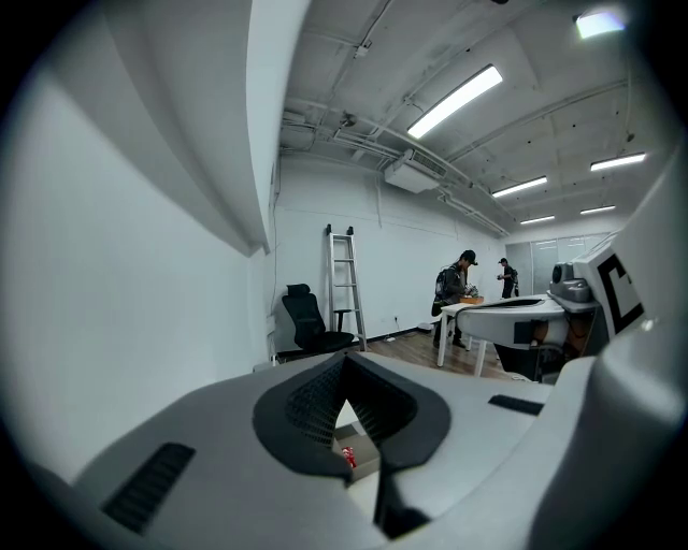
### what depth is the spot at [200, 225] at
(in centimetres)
I'd say 41.4 cm.

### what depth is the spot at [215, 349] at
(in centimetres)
I'd say 49.4 cm.

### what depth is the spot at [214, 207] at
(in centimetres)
I'd say 50.8 cm.

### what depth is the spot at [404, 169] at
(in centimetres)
I'd say 232.0 cm.

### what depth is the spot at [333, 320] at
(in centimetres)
I'd say 219.2 cm.

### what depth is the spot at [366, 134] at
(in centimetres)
I'd say 199.6 cm.

